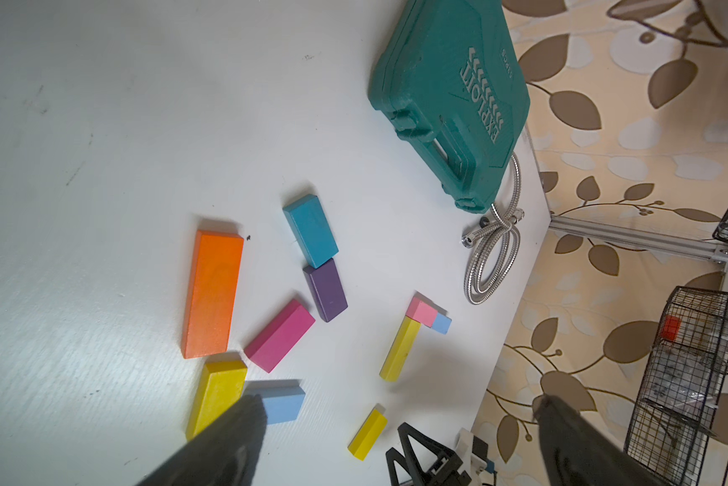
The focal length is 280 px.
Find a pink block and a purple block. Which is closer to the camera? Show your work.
Pink block: pixel (266, 350), depth: about 25.4 cm
Purple block: pixel (322, 277), depth: about 28.2 cm
Compare the depths: 25.4 < 28.2
Closer: pink block
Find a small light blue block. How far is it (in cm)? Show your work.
Pixel: (306, 217)
Edges: (298, 199), (327, 260)
Apparent span = sqrt((327 - 298)^2 + (260 - 199)^2) = 68 px
Actual span: about 6.1 cm
Depth = focal length * actual span / apparent span = 280 * 6.1 / 68 = 25.1 cm
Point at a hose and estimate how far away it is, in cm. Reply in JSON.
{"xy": [498, 228], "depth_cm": 52.0}
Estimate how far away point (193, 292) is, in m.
0.201
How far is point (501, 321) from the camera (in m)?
0.735
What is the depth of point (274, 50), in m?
0.213
